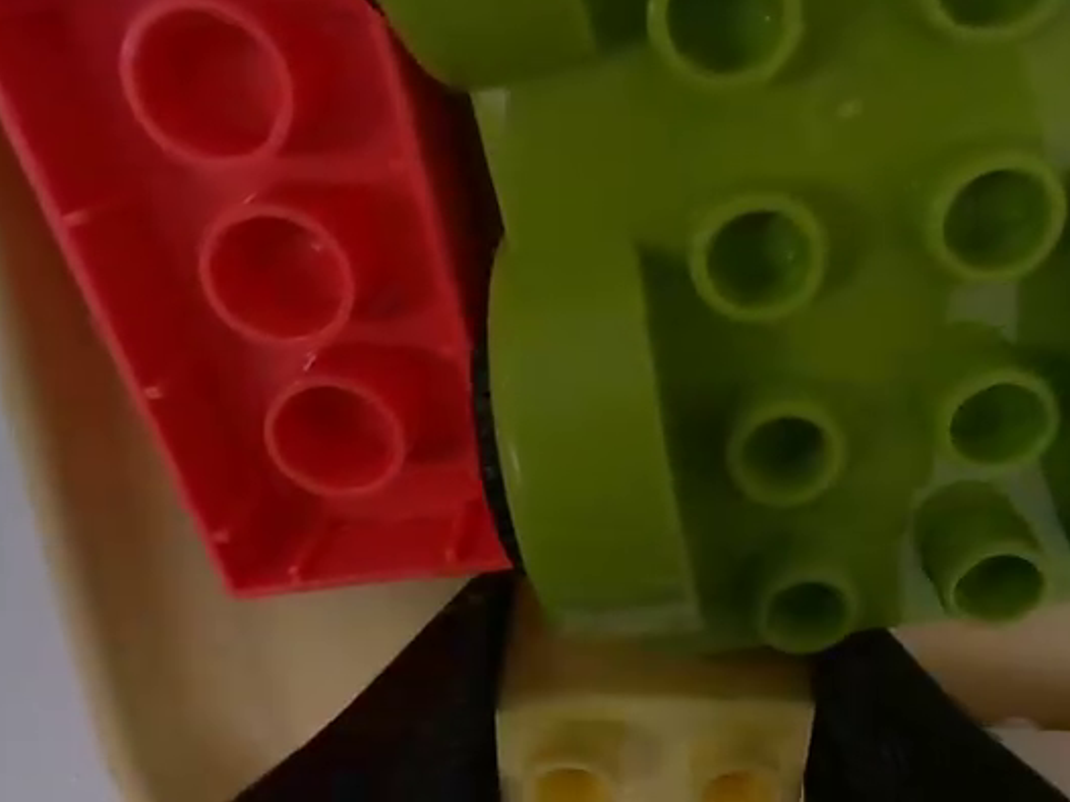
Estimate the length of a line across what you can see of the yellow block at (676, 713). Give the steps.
Actual span ≈ 2.8 cm
Endpoints: (501, 696), (809, 726)
Span in the image = sqrt((809 - 501)^2 + (726 - 696)^2) = 309 px
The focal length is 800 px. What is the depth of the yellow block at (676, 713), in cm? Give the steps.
Distance from the camera = focal length * actual span / span in the image = 800 * 2.8 / 309 = 7.2 cm
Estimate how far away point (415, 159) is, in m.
0.062
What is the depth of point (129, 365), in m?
0.070
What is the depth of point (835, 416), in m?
0.063
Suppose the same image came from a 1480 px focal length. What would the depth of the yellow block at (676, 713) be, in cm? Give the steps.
Distance from the camera = focal length * actual span / span in the image = 1480 * 2.8 / 309 = 13.4 cm
